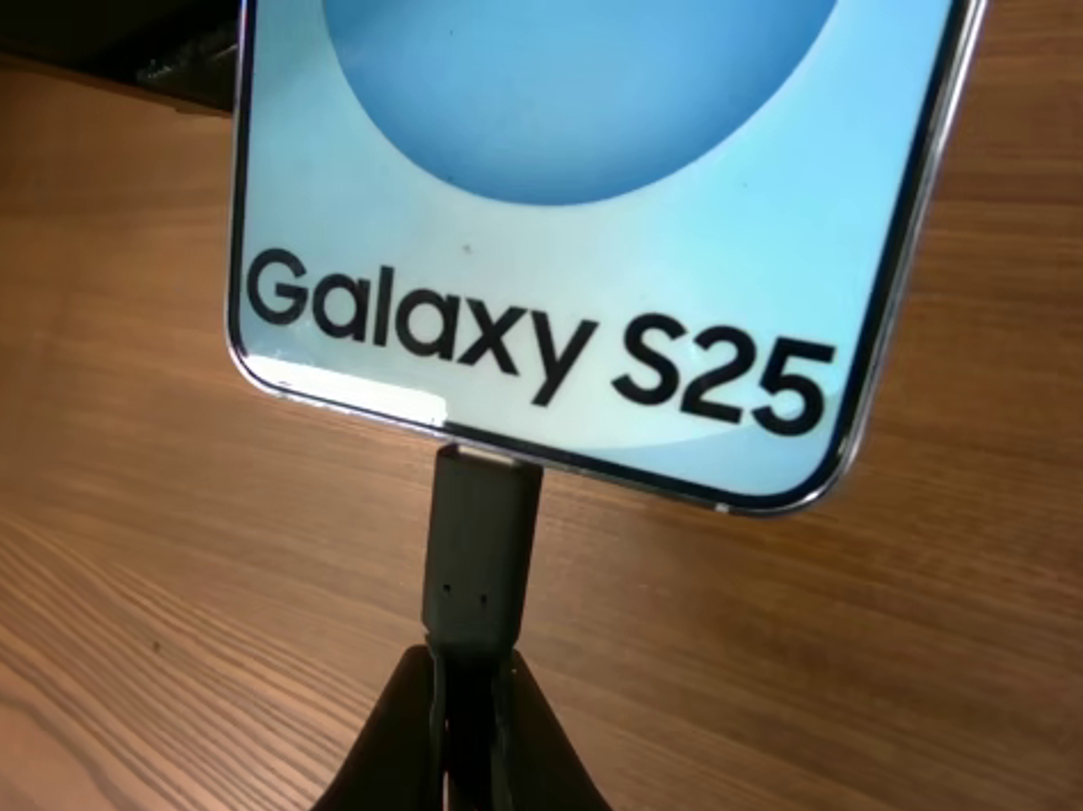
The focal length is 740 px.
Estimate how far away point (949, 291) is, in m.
0.292
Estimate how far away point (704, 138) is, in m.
0.068
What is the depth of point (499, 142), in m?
0.074
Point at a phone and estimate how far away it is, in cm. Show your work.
Pixel: (581, 195)
Opposite edges: (231, 257), (910, 257)
Apparent size = 910 − 231 = 679 px
Physical size ≈ 6.9 cm
Distance from the camera = focal length × physical size / apparent size = 740 × 6.9 / 679 = 7.5 cm
